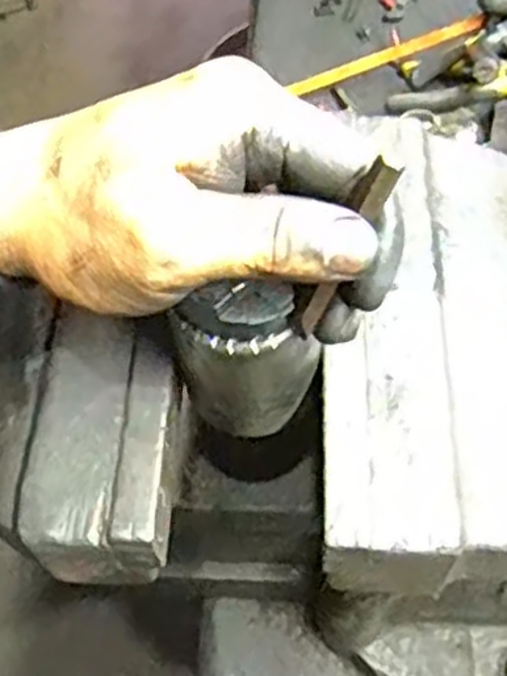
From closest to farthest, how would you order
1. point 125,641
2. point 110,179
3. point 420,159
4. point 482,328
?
point 110,179
point 482,328
point 420,159
point 125,641

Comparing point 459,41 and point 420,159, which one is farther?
point 459,41

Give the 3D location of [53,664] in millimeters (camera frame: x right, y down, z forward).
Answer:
(-290, 469, 1287)

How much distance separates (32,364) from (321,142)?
0.527ft

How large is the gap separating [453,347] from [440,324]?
11mm

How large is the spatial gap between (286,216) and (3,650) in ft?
4.098

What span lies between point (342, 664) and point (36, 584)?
0.937 metres

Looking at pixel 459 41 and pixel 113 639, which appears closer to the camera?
pixel 459 41

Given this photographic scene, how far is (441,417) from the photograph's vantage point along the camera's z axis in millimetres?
319

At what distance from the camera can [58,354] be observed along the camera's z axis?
0.336m

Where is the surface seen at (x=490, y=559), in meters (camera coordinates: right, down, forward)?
(0.082, 0.076, 0.305)

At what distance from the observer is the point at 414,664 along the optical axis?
495 mm

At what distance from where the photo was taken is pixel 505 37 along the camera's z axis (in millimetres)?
706

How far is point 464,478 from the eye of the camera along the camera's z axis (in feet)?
1.014

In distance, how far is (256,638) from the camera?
0.535 m

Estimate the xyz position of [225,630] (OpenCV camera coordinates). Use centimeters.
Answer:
(-1.7, 17.7, 54.1)

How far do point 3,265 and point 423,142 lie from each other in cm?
20.6

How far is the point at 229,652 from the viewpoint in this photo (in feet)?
1.755

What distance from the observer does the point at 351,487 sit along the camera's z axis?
0.988ft

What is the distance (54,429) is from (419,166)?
0.192 meters

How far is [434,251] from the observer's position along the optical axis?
1.155 feet

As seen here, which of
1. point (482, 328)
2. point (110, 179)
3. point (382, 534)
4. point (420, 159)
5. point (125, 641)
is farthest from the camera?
point (125, 641)

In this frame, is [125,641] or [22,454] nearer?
[22,454]
